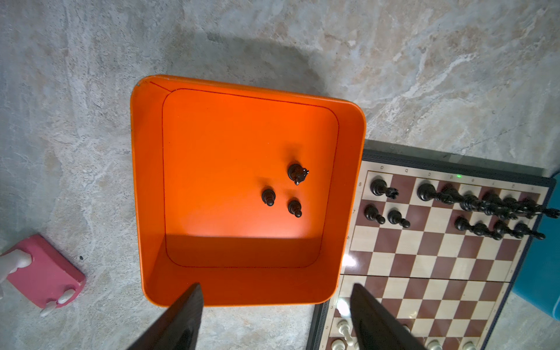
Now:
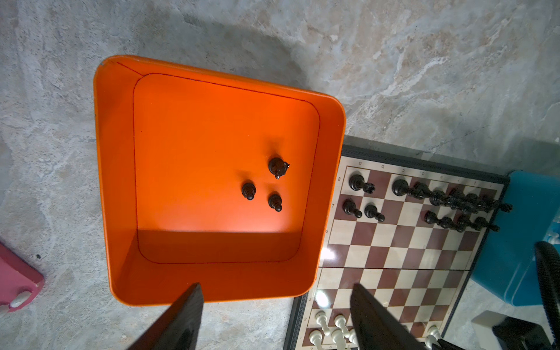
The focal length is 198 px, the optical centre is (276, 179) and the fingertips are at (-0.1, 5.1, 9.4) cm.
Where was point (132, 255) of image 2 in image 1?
[161, 258]
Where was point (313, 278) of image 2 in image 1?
[335, 285]
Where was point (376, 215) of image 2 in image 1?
[400, 221]
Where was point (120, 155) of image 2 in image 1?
[151, 165]
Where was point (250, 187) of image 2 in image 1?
[270, 193]
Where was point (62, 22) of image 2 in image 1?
[104, 49]
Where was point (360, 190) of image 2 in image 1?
[382, 195]
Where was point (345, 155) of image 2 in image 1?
[366, 160]
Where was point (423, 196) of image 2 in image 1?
[453, 201]
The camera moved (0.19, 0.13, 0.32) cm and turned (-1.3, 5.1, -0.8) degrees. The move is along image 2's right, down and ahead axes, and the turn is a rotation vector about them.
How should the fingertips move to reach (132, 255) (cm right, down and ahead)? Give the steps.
Same point in image 1: (161, 258)
Lens distortion: small
Without the rotation = (161, 258) rotated by (1.3, -5.1, 0.8) degrees = (136, 255)
Shift in x = 136 - 132 = 4 px, too small to triangulate
Depth by eye ≈ 19.7 cm
Right of the camera ≈ -14.4 cm
Down from the camera ≈ 7.0 cm
Offset = (right, down, depth) - fingertips = (-14.4, 7.0, 19.7) - (-0.1, 5.1, 9.4) = (-14.3, 1.9, 10.3) cm
Between the fingers? no
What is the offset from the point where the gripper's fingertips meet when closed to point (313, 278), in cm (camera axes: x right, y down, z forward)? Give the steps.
Same point in image 1: (335, 285)
Lens distortion: small
Without the rotation = (335, 285) rotated by (1.3, -5.1, 0.8) degrees = (314, 278)
Shift in x = 314 - 313 = 1 px, too small to triangulate
Depth by eye ≈ 20.0 cm
Right of the camera ≈ 3.8 cm
Down from the camera ≈ 9.3 cm
Offset = (right, down, depth) - fingertips = (3.8, 9.3, 20.0) - (-0.1, 5.1, 9.4) = (3.9, 4.2, 10.6) cm
Between the fingers? no
